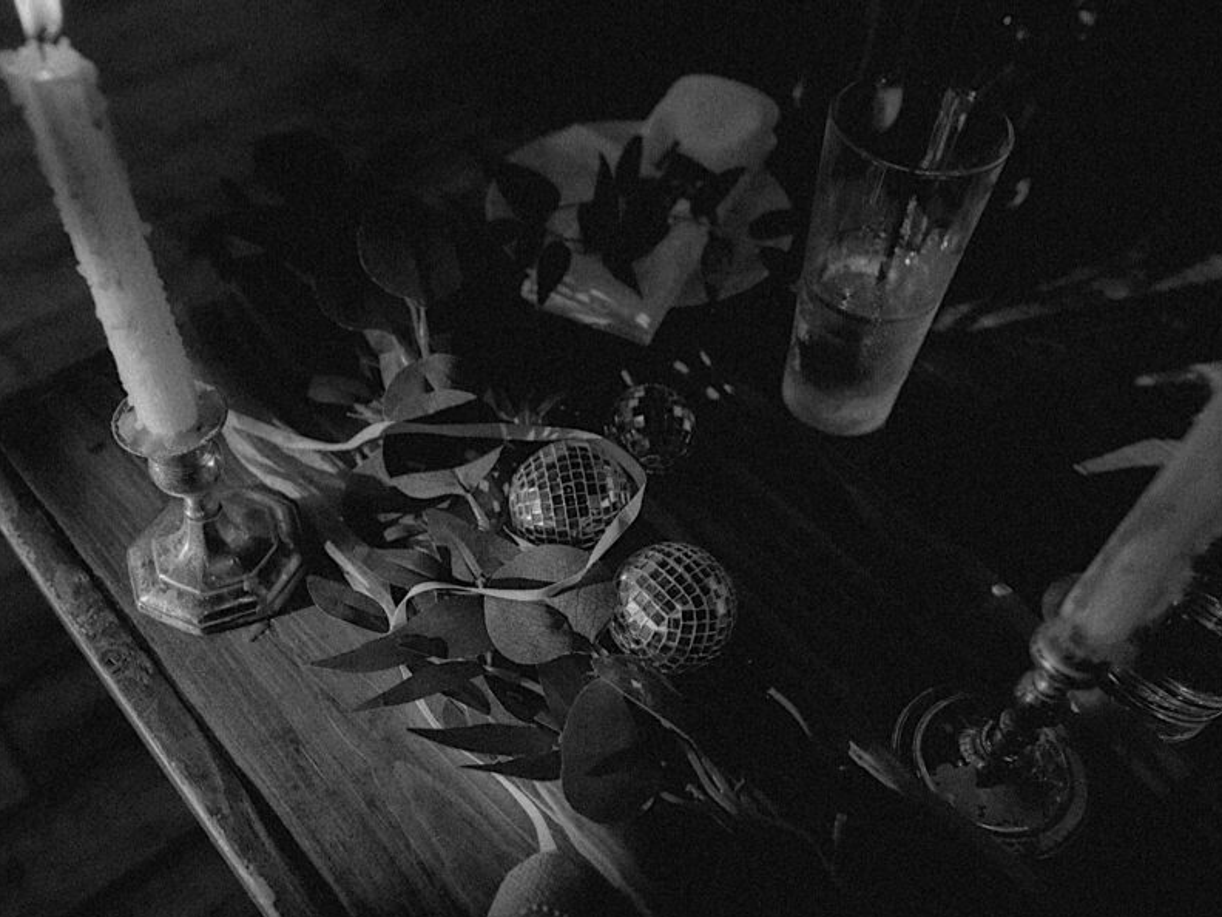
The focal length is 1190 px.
Question: Can you estimate how long the ornate candle holder at (205, 530) is? Round it. Spell it out.
Answer: eleven centimetres

Question: The tall drinking glass, length end to end? Round it. Spell it out.
Answer: sixteen centimetres

Question: What does the ornate candle holder at (205, 530) measure across? Round it. Spell it out.
Answer: seven centimetres

Question: Determine the physical width of the large mirrored disco ball at (673, 605). Round it. Spell it out.
Answer: five centimetres

Question: I'm curious how wide the tall drinking glass is. Round it. Spell it out.
Answer: seven centimetres

